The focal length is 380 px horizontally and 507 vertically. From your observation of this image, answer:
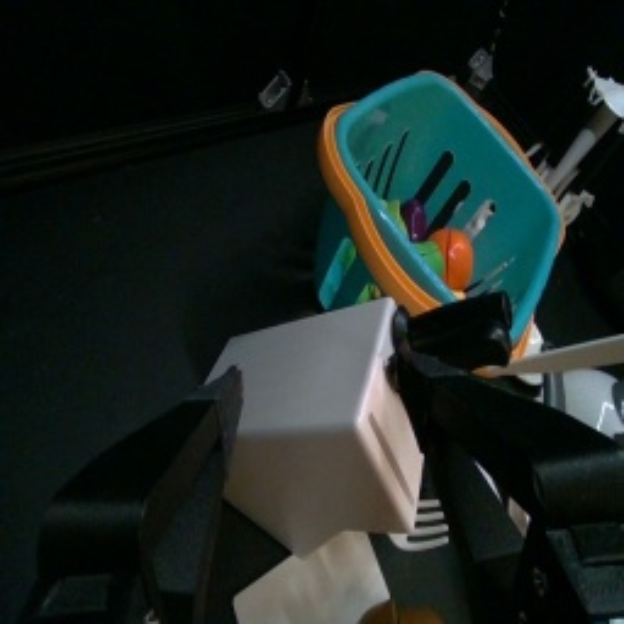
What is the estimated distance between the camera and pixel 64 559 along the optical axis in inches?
2.68

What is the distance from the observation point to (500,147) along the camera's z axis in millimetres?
447

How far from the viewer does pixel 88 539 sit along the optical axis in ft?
0.224

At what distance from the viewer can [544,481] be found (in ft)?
0.235

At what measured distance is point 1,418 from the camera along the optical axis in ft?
0.863

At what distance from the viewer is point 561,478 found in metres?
0.072
